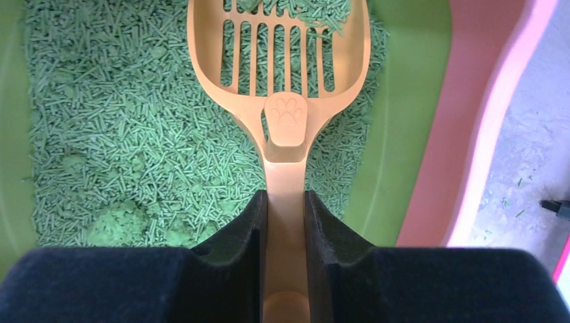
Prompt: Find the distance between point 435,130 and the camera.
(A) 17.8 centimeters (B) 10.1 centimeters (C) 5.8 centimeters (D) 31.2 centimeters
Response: (A)

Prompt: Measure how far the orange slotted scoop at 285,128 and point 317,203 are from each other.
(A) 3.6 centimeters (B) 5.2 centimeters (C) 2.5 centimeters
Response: (A)

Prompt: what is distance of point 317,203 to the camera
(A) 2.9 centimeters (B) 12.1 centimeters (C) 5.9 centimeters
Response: (B)

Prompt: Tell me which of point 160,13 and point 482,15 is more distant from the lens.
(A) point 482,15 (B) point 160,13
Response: (B)

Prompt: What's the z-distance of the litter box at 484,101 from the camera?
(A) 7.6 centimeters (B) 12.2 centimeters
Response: (B)

